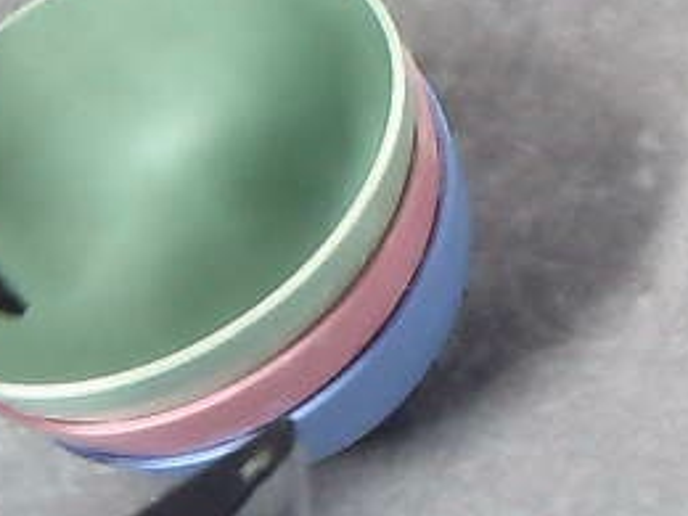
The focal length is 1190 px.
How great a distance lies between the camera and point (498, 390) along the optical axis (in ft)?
1.212

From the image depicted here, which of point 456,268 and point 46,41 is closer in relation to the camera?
point 456,268

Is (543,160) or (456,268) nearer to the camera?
(456,268)

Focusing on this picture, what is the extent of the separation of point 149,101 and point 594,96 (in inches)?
5.81

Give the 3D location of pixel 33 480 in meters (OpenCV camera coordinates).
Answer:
(-0.103, 0.075, 0.430)

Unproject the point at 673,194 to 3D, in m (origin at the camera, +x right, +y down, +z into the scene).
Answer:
(0.106, -0.020, 0.374)

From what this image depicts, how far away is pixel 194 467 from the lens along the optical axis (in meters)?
0.323

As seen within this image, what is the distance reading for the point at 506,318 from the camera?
1.246 feet

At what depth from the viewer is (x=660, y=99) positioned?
392 mm

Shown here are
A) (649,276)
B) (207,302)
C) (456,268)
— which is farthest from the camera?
(207,302)

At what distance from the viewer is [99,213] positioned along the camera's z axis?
0.397 meters

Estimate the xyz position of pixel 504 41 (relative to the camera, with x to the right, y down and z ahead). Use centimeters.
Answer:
(5.8, -8.0, 43.4)

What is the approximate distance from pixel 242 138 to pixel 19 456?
13.8 centimetres

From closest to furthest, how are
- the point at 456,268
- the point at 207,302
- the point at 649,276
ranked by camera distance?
the point at 456,268 → the point at 649,276 → the point at 207,302

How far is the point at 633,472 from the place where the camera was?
0.338m

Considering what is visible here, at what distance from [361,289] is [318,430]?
1.82 inches

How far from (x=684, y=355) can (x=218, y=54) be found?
0.172m

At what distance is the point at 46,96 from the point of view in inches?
14.91

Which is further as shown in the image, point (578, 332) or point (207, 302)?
point (207, 302)

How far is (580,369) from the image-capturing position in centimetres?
36.1

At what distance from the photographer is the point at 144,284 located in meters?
0.397

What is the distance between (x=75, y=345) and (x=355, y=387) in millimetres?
104

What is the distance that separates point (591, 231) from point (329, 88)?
96 millimetres
